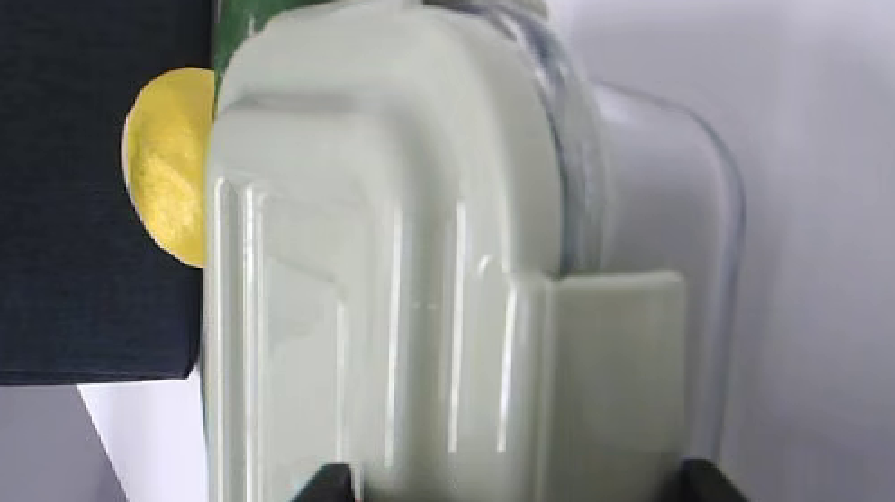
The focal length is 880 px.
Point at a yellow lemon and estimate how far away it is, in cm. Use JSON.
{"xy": [170, 117], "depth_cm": 26.6}
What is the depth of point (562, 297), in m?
0.092
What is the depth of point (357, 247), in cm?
11.3
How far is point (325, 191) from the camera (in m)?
0.119
